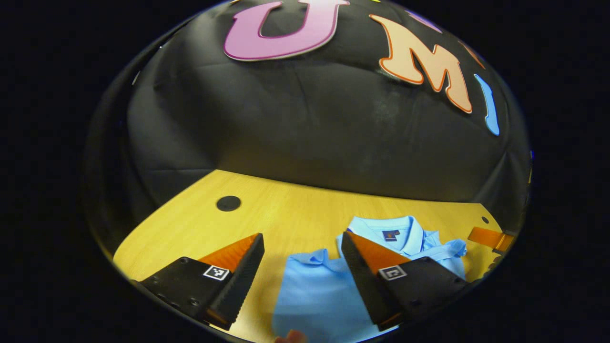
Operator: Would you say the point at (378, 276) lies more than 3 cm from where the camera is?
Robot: Yes
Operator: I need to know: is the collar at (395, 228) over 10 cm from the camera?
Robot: Yes
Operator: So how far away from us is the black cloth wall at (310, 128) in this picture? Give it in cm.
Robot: 29.0
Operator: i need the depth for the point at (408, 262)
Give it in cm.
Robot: 6.5
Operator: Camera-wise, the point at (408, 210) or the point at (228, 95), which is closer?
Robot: point at (228, 95)
